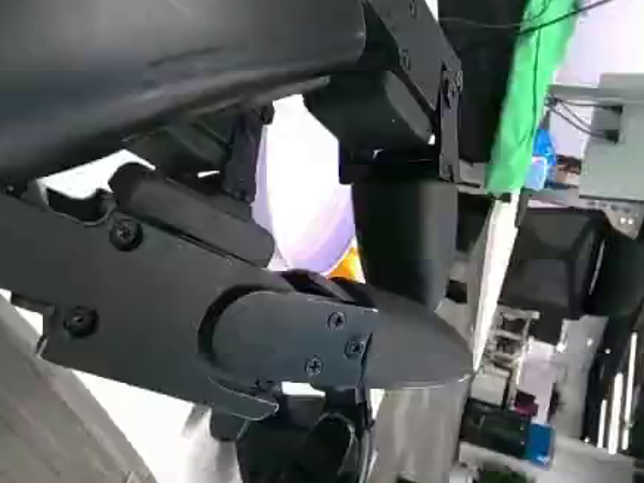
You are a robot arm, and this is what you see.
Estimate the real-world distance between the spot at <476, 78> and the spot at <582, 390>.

196.6 in

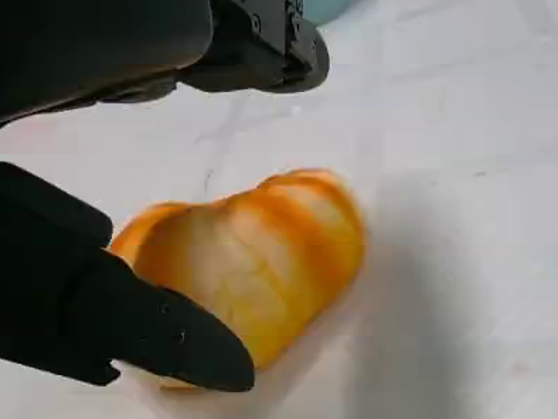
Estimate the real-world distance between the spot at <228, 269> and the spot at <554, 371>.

3.6 in

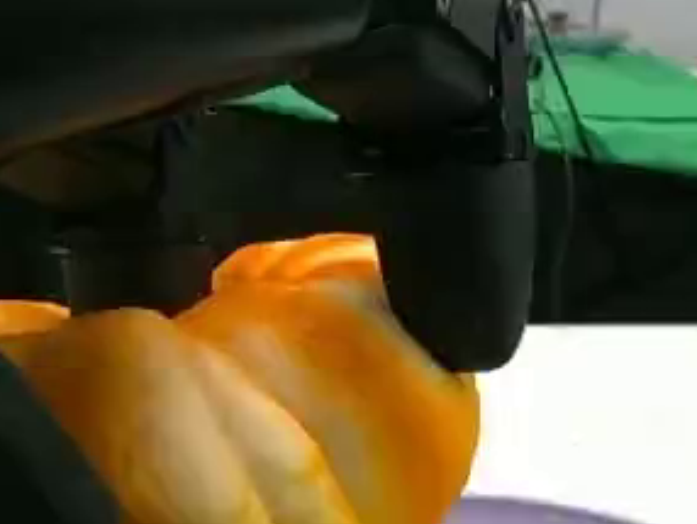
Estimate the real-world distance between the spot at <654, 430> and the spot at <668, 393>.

2.0 in

